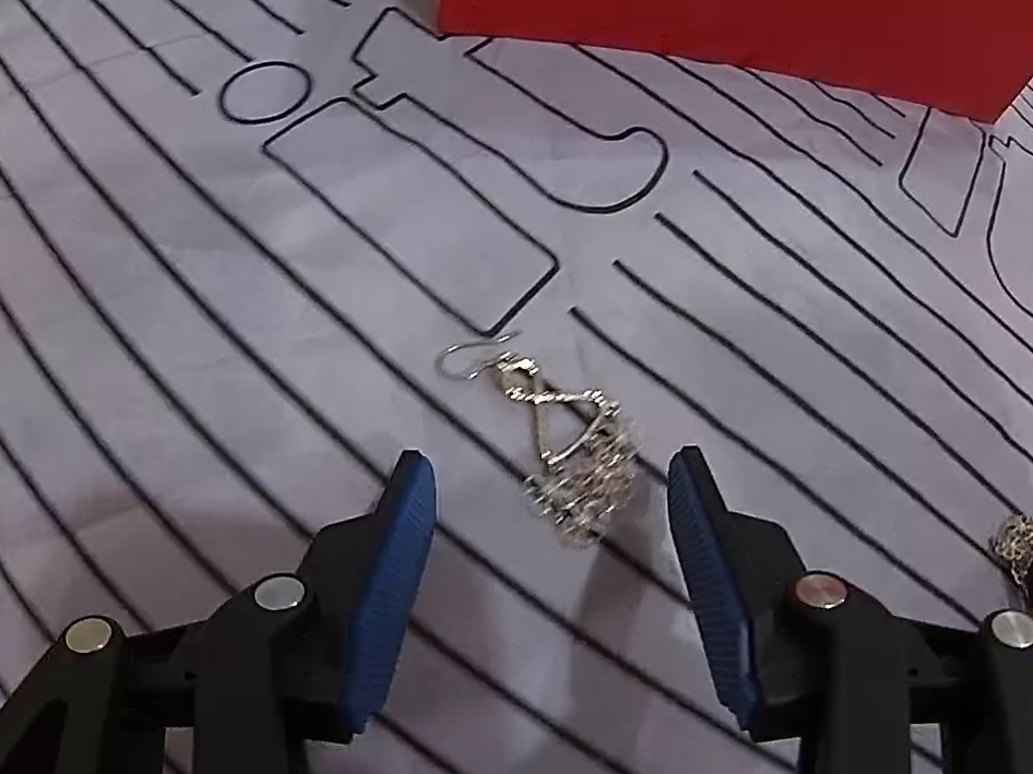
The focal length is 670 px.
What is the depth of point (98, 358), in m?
0.120
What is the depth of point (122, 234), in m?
0.135
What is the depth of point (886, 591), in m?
0.130
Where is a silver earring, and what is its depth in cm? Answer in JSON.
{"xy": [580, 484], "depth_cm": 13.2}
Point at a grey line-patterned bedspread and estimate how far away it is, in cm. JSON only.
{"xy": [125, 306], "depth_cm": 12.8}
